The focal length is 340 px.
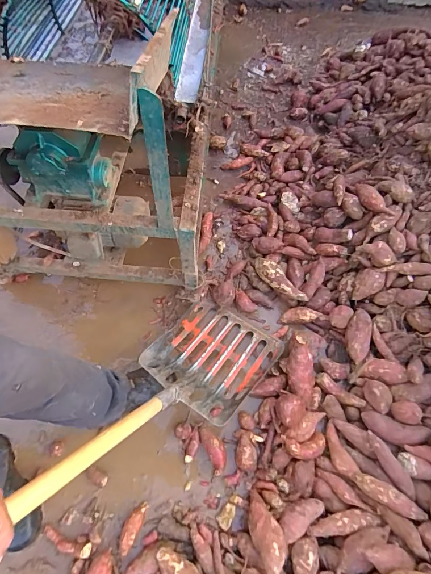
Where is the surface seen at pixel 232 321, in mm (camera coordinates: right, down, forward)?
(58, 104, 1254)

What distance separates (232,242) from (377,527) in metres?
0.946

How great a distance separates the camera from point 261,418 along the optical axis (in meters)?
1.113

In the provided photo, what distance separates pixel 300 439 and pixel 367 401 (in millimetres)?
226

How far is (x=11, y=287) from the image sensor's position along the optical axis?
126.6 cm

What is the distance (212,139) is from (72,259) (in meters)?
0.928

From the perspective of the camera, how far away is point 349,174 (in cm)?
137.7

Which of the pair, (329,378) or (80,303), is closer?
(329,378)

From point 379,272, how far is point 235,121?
44.01 inches

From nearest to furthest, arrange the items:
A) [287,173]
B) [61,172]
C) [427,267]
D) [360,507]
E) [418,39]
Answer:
1. [61,172]
2. [360,507]
3. [427,267]
4. [287,173]
5. [418,39]

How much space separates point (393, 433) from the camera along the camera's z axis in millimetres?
1022

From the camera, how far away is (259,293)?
128.1 cm

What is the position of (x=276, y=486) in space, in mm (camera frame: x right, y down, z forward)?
(164, 529, 1046)

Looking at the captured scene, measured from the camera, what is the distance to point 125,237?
1.073 metres

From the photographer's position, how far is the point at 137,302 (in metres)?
1.288

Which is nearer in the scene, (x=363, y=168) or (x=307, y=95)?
(x=363, y=168)

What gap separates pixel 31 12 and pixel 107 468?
1528mm

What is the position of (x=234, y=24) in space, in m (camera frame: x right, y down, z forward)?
(0.141, -1.918, 2.206)

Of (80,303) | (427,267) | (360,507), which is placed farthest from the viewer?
(80,303)

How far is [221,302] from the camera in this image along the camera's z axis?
1.240 metres

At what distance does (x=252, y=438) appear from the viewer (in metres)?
1.078

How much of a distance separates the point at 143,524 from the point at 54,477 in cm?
56.4
